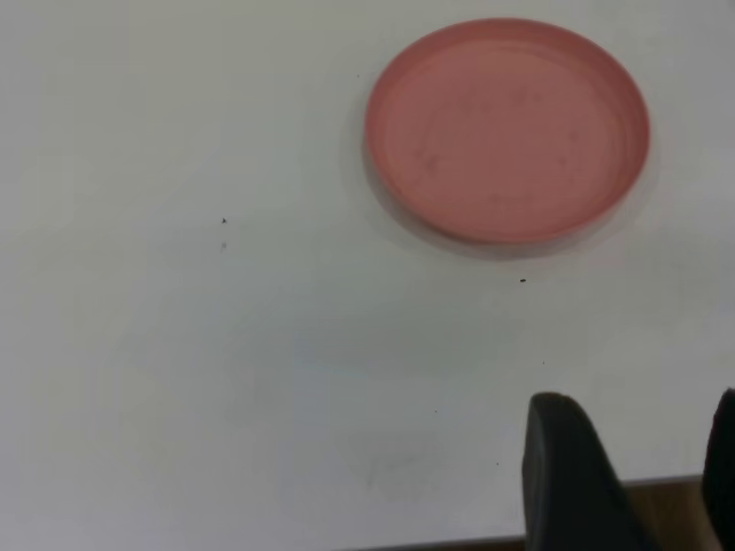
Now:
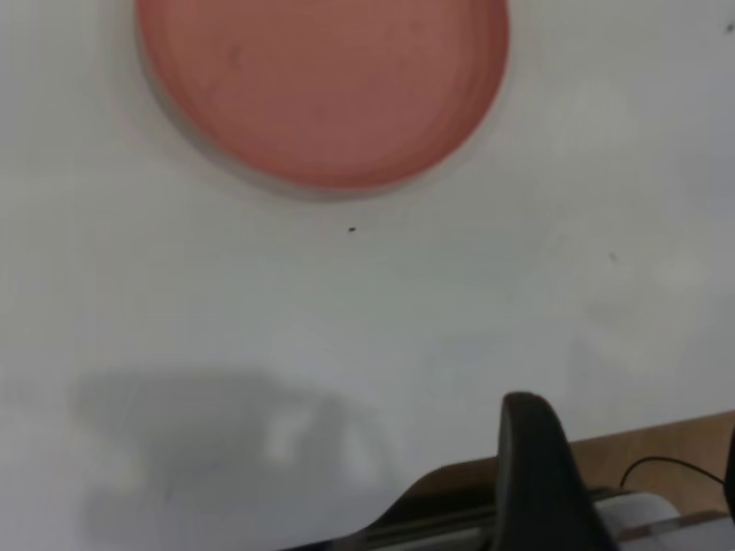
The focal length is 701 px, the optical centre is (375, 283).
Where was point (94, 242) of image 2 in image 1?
[310, 305]
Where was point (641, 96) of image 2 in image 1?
out of view
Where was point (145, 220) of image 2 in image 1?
[344, 290]
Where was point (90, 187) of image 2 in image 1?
[308, 270]
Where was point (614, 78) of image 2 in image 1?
[712, 176]
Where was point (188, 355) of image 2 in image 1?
[375, 383]
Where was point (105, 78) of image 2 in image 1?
[319, 203]
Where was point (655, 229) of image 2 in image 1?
out of view
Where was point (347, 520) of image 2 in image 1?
[509, 519]
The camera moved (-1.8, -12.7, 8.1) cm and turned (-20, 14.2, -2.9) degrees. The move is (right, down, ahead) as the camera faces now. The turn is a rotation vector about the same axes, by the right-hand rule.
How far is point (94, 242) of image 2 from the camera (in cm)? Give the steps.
Match in image 1: (310, 305)
Lens distortion: small
Without the rotation = (310, 305) rotated by (20, -14.2, 2.9) degrees = (122, 36)
Disparity in y = 36 − 242 = -206 px
Pixels from centre = 36 − 283 = -247 px
Depth = (focal length × move down − pixels from centre × move ahead) ÷ disparity = (701 × (-12.7) − (-247) × 8.1) ÷ (-206) = (-8902.7 − (-2000.7)) ÷ (-206) = -6902 ÷ (-206) = 33.5 cm
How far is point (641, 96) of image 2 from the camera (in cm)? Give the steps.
Match in image 1: out of view, so can't triangulate
Depth ≈ 42.4 cm
